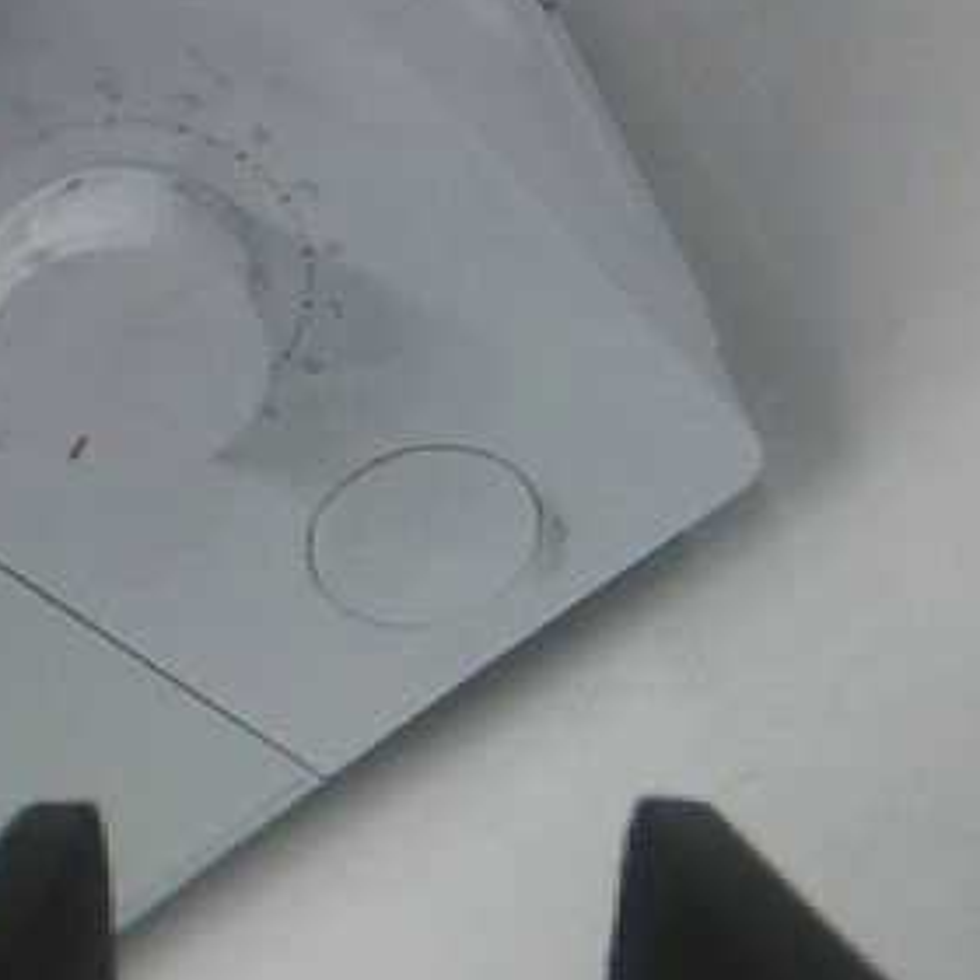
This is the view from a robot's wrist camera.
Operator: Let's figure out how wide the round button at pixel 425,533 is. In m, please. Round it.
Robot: 0.04 m
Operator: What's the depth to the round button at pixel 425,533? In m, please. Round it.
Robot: 0.26 m
